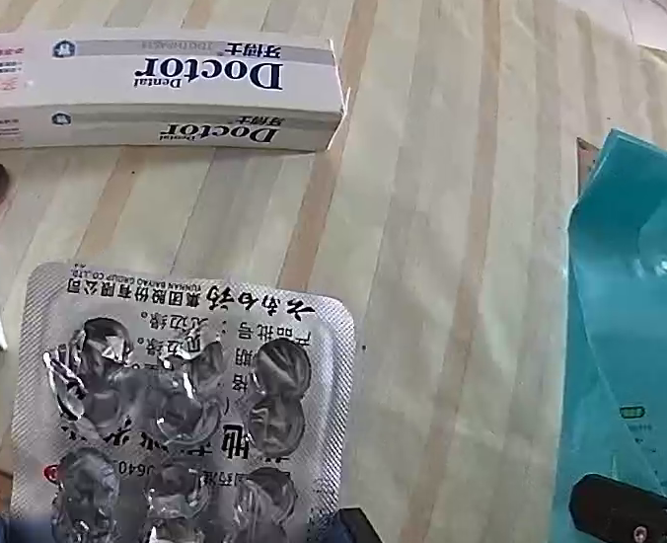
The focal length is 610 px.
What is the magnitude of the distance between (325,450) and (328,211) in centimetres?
18.1

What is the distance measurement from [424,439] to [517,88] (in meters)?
0.227

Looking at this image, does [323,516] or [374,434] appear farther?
[374,434]

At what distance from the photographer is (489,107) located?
0.348 metres

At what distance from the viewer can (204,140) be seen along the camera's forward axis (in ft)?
0.917

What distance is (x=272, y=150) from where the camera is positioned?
0.967ft

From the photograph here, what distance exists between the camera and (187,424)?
11.6 centimetres

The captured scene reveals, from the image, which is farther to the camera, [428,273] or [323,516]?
[428,273]

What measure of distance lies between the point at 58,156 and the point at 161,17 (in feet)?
0.352

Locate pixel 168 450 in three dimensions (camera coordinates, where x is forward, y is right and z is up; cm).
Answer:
(11.4, -3.3, -3.6)

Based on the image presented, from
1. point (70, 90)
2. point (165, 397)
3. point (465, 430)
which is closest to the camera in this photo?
point (165, 397)

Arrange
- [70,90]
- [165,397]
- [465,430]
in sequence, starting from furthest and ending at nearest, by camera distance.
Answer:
[465,430]
[70,90]
[165,397]

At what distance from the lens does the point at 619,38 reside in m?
0.428

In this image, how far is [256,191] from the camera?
0.930 ft

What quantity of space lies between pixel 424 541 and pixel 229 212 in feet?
0.572

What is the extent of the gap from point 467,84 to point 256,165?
0.489 feet

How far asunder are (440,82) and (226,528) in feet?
0.971

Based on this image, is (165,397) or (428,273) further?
(428,273)

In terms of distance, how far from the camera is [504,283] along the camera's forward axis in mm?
307

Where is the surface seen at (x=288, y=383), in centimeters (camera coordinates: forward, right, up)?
(12.2, -0.9, -2.3)

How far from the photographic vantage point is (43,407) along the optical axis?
111 millimetres

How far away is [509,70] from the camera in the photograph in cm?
36.5

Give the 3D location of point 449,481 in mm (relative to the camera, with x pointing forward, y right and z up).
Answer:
(263, 57, -93)
